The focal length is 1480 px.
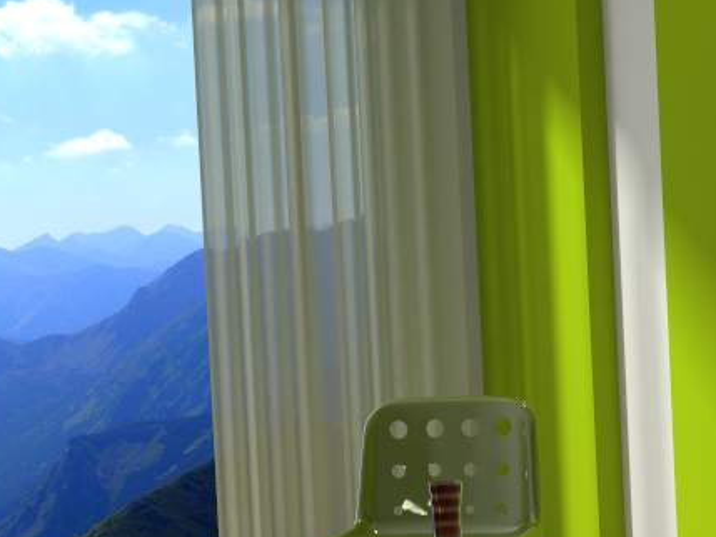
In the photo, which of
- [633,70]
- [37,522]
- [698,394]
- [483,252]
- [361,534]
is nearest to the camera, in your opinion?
[361,534]

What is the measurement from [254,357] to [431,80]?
1.28 metres

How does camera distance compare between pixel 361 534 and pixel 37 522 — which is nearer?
pixel 361 534

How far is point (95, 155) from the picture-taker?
1147 cm

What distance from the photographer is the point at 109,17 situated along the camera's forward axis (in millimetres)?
11521

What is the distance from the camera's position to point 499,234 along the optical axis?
5695mm

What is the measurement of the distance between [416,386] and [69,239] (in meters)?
6.29

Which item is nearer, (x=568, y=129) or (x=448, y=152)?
(x=568, y=129)

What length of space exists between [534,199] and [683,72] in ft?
3.46

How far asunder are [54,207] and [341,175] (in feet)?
20.5

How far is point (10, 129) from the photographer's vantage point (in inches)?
448

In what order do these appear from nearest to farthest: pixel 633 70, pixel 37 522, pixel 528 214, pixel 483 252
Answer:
pixel 633 70 → pixel 528 214 → pixel 483 252 → pixel 37 522

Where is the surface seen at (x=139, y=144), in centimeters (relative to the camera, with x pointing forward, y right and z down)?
(1151, -169, -95)

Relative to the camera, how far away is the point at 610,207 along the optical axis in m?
5.09

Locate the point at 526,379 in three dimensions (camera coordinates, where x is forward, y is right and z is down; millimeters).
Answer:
(5518, 631, 416)

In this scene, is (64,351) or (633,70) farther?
(64,351)

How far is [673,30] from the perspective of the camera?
14.8 feet

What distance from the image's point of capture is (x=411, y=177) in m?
5.69

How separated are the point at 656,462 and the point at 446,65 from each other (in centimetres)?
178

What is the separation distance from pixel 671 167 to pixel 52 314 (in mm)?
7628

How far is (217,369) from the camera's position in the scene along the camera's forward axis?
5416 mm

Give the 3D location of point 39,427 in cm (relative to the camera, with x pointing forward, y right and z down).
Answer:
(1133, -244, 122)

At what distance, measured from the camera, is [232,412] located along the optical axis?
538 centimetres
